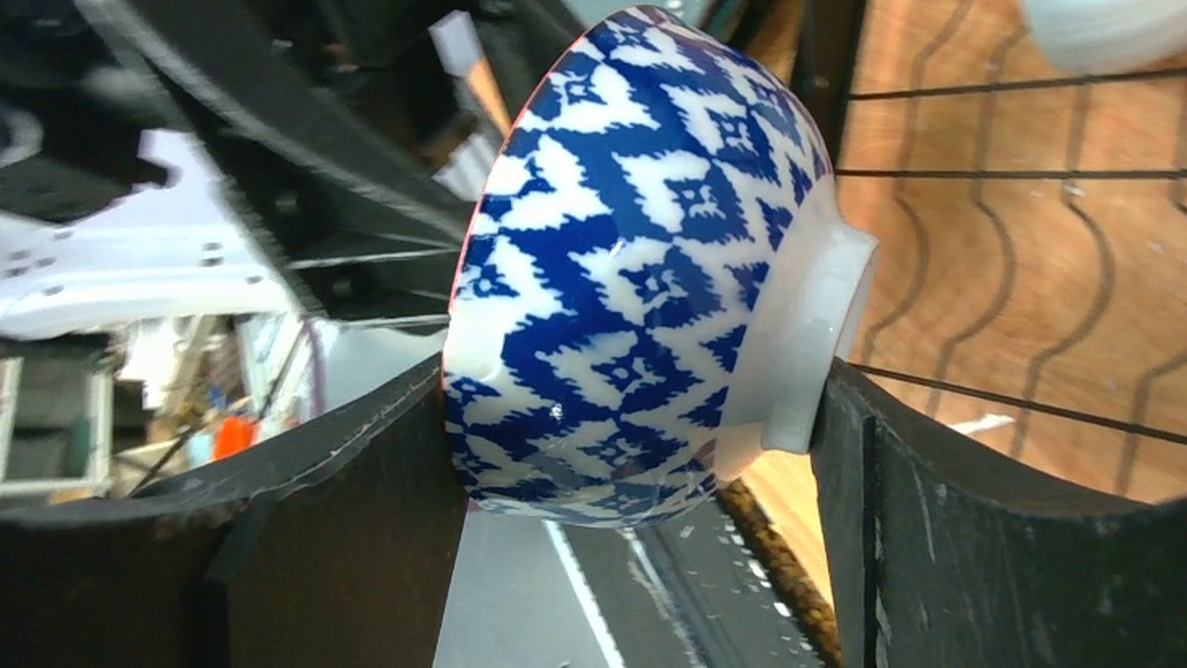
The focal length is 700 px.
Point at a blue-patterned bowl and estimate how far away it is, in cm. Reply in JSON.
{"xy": [662, 279], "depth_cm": 10.9}
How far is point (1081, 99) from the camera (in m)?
0.268
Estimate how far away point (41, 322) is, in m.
0.406
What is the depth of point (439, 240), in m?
0.175
